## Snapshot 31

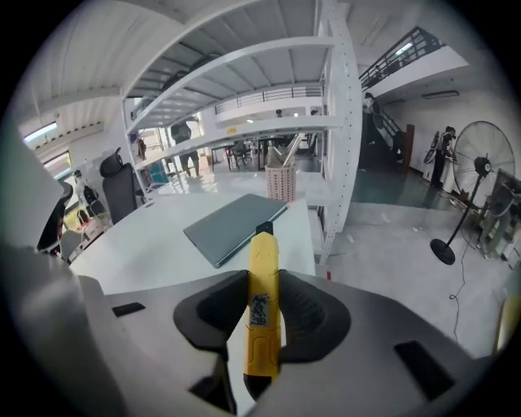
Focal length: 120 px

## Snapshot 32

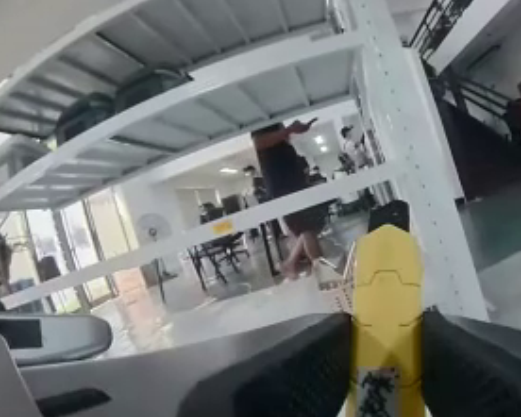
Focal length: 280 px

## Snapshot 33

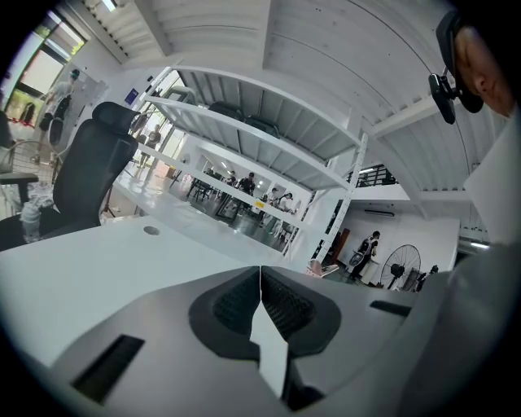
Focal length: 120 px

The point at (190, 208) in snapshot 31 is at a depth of 404 mm.
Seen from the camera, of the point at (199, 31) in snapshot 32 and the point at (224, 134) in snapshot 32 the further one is the point at (224, 134) in snapshot 32.
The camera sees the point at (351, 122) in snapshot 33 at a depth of 1331 mm.
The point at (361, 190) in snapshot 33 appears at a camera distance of 3686 mm.
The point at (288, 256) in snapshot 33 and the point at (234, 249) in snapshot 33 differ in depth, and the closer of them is the point at (234, 249) in snapshot 33.
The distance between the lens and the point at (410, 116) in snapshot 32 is 770 mm.
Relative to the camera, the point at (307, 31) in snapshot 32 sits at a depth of 1423 mm.
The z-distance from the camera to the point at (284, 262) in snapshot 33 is 1208 mm.
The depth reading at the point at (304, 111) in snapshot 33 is 874 mm.
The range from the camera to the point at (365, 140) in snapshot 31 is 2293 mm.
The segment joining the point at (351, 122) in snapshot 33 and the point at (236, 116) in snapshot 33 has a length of 1636 mm.
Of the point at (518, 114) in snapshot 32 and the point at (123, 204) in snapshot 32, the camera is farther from the point at (123, 204) in snapshot 32.
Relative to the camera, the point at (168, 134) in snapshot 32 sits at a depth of 1340 mm.
